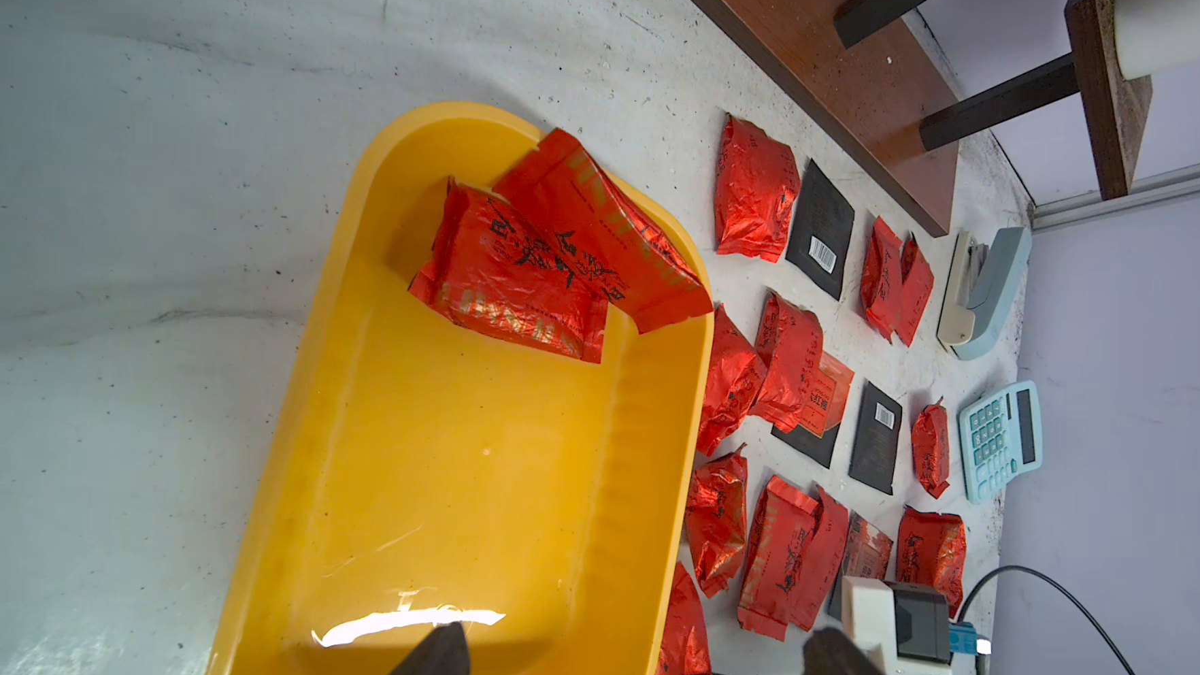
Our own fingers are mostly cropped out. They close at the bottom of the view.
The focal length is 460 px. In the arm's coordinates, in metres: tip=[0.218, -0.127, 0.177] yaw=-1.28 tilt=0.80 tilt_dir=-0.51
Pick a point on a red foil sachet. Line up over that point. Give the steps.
Red foil sachet: pixel (492, 278)
Where the gripper would land: (448, 520)
Gap right in the picture ≈ 0.010 m
Gap up in the picture ≈ 0.106 m
Picture right, in the arm's axes = (cos(yaw), sin(yaw)) = (cos(-1.28), sin(-1.28)) = (0.287, -0.958)
Picture up, in the arm's axes = (-sin(yaw), cos(yaw)) = (0.958, 0.287)
Move = gap right · picture right + gap up · picture up = 0.010 · (0.287, -0.958) + 0.106 · (0.958, 0.287) = (0.104, 0.021) m
Goal = tip + move = (0.218, -0.127) + (0.104, 0.021) = (0.322, -0.106) m
Distance to move = √(0.104² + 0.021²) = 0.106 m
Lined up already (within 0.02 m)? 0.106 ≥ 0.02, so no
